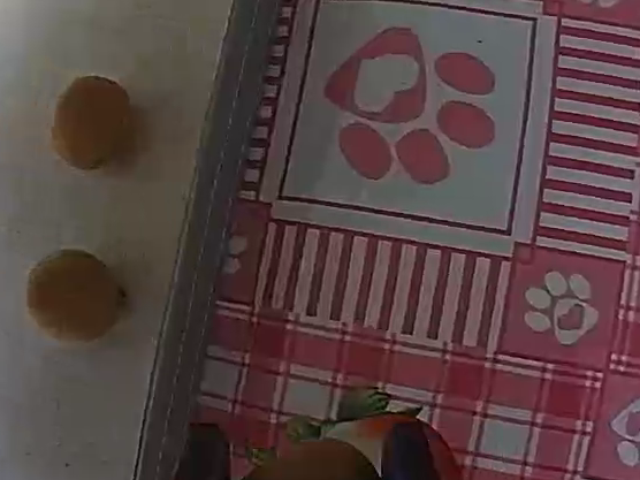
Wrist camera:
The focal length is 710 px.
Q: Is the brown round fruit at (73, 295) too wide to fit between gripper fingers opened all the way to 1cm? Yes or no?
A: yes
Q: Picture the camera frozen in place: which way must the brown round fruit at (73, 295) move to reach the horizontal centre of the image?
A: right
